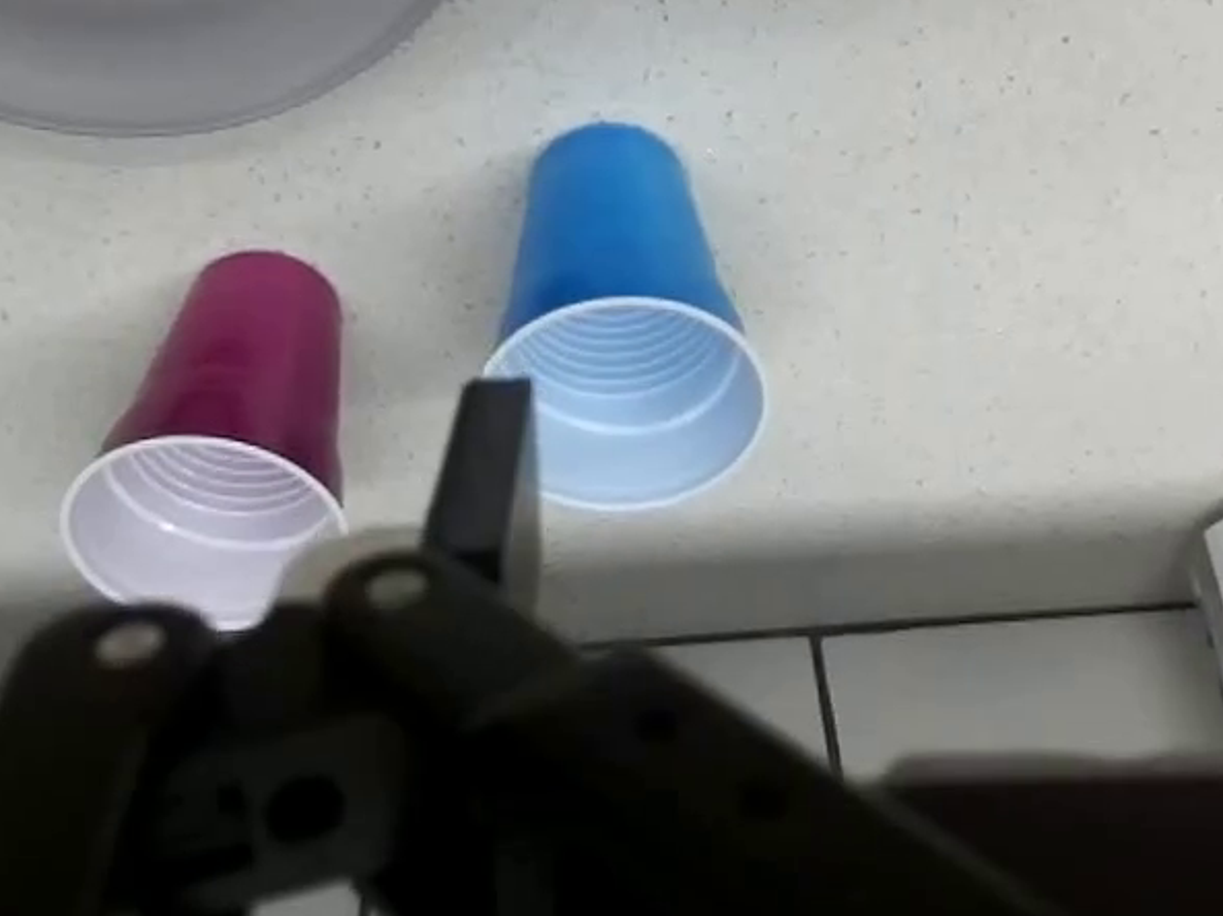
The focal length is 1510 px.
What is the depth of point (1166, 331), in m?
0.600
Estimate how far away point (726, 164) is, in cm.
54.3
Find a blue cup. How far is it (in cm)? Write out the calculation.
Pixel: (640, 343)
Endpoints: (539, 156), (674, 502)
Size in pixels = sqrt((674 - 539)**2 + (502 - 156)**2) = 371 px
True size ~ 12.6 cm
Depth = focal length * true size / size in pixels = 1510 * 12.6 / 371 = 51.3 cm
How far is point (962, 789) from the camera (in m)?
0.098
